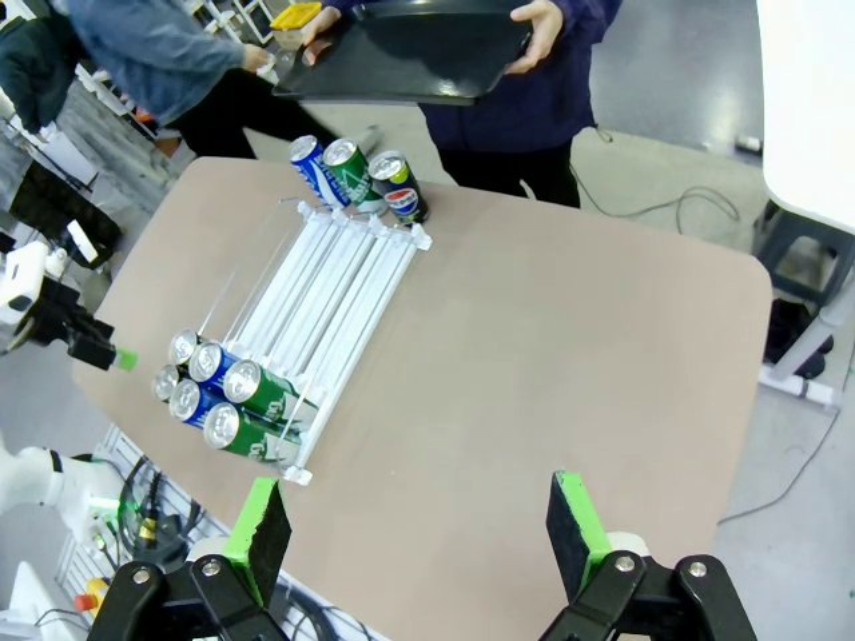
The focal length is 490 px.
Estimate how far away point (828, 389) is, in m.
1.113
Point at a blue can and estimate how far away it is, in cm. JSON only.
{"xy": [307, 152], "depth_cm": 66.2}
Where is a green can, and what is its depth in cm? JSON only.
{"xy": [250, 386], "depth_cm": 50.7}
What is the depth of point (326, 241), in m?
0.745
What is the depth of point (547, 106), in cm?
79.0
